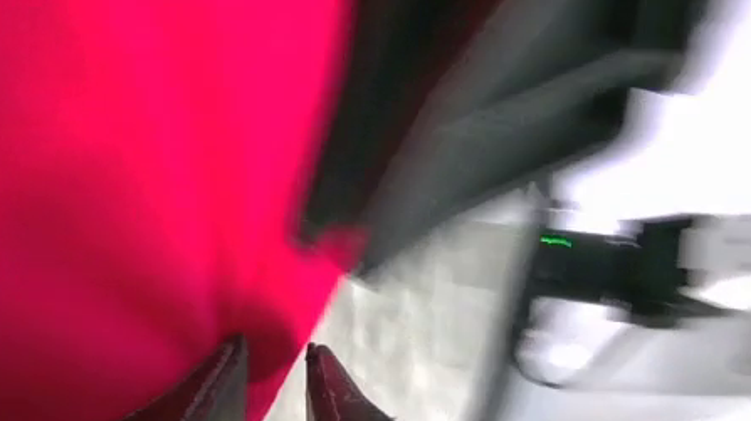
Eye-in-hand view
What's the sideways correction so the jaws line up with the red cloth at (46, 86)? Answer: Left: 3.3 centimetres.
How far is the red cloth in front of your fingers, counting only the direction they point? Answer: 0.6 centimetres.
